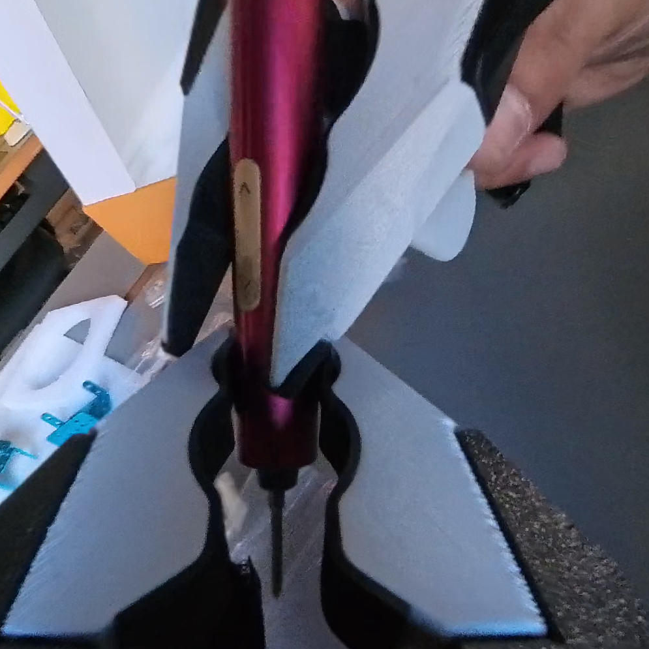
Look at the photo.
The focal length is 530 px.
From the viewpoint of this photo, the spot at (369, 95) is 104 mm away.
The direct distance between the spot at (554, 238) and the spot at (366, 94) works out to 247 mm.
Of the spot at (469, 218) and the spot at (554, 238), the one sitting further away is the spot at (554, 238).
As the crow flies, the spot at (369, 95) to the spot at (623, 469) is 202 mm.
A straight line from the spot at (506, 129) to the spot at (444, 280) would be 220 mm long.
